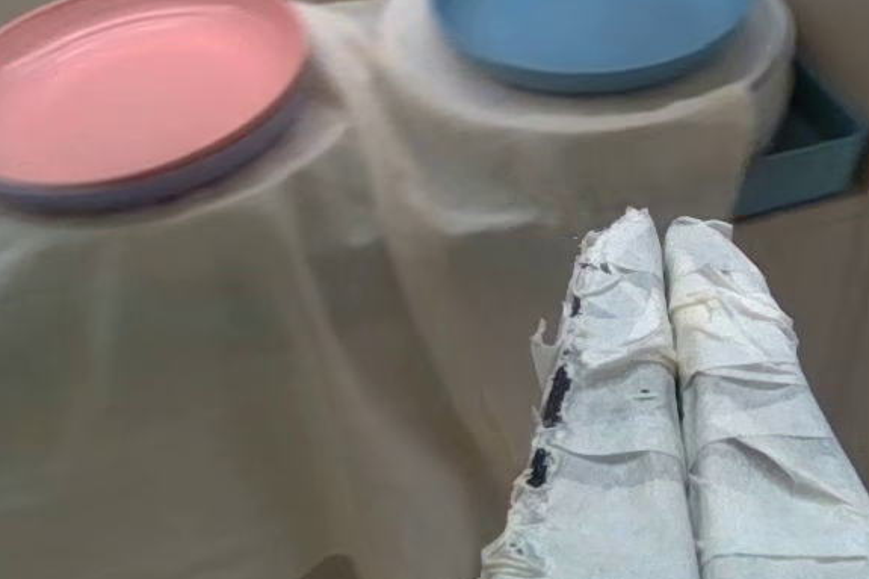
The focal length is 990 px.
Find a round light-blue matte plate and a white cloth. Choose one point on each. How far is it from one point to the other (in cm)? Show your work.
Round light-blue matte plate: pixel (587, 6), depth ~ 62.1 cm
White cloth: pixel (9, 440), depth ~ 47.3 cm
Gap in the image plane ~ 38.0 cm
Depth gap = 62.1 - 47.3 = 14.8 cm
Total distance = sqrt(gap in the image plane**2 + depth gap**2) = sqrt(38.0**2 + 14.8**2) = 40.8 cm
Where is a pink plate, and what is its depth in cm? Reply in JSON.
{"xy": [136, 74], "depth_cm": 55.9}
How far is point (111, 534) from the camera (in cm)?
50.5
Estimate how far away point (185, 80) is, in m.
0.550
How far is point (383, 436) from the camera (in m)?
0.551
